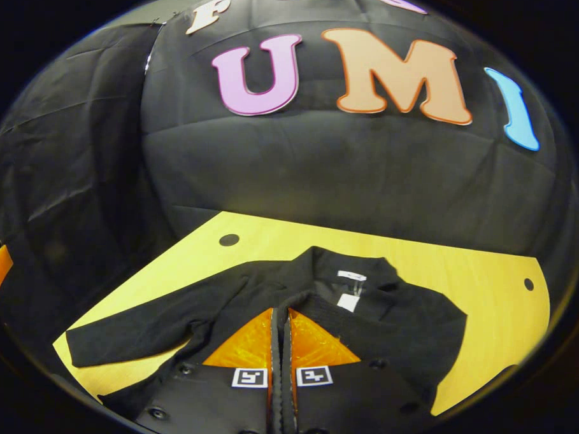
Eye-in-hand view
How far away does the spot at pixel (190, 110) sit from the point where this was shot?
The scene depth at the spot at pixel (190, 110) is 0.579 m.
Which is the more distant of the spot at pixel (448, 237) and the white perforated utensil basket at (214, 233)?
I can't spot any white perforated utensil basket.
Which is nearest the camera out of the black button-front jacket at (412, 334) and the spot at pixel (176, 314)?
Of the black button-front jacket at (412, 334) and the spot at pixel (176, 314), the camera is closer to the black button-front jacket at (412, 334).
